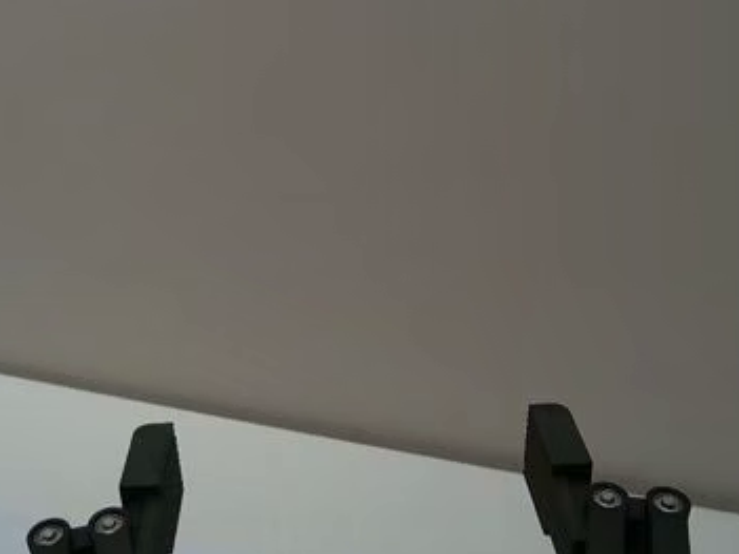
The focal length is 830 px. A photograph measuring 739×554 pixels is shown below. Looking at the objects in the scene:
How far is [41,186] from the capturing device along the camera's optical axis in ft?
1.447

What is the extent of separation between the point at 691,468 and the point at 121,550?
359 millimetres

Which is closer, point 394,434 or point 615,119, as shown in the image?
point 615,119

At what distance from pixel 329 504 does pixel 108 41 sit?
255 mm

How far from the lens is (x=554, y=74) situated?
354mm

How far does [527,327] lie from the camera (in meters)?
0.418

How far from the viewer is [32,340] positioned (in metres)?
0.495

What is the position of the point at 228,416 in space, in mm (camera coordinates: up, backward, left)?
(-81, -489, 83)

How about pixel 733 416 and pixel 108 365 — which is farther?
pixel 108 365

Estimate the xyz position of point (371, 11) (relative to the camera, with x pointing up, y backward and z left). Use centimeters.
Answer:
(11.6, -35.7, -0.1)

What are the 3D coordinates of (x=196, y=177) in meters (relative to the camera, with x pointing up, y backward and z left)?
(0.051, -0.418, 0.088)

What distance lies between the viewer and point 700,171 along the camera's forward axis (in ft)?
1.183

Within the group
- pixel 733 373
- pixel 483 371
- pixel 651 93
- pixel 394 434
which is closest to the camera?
pixel 651 93

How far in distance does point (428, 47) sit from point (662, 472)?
0.251 metres

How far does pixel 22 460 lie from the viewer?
1.429ft

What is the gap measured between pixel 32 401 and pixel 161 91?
0.205 m

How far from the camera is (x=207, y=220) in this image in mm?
429

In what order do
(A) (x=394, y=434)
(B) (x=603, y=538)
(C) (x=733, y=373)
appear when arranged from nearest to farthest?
(B) (x=603, y=538), (C) (x=733, y=373), (A) (x=394, y=434)

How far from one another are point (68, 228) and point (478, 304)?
0.227 m

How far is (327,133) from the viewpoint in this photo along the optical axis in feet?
1.281

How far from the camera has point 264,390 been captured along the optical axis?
0.476 metres

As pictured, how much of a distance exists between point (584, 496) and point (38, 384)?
16.03 inches
